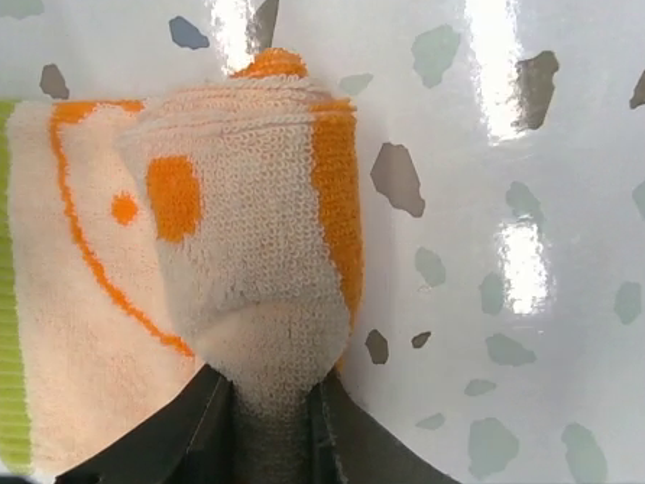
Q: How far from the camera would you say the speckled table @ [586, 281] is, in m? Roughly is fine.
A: 0.15 metres.
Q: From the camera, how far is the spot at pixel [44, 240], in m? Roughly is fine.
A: 0.16 metres.
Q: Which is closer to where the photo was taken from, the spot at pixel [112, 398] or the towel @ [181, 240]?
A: The towel @ [181, 240].
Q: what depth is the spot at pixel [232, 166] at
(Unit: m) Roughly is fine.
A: 0.12 metres.
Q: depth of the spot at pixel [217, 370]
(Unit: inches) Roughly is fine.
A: 5 inches.
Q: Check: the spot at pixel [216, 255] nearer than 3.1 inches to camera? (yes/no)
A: No.
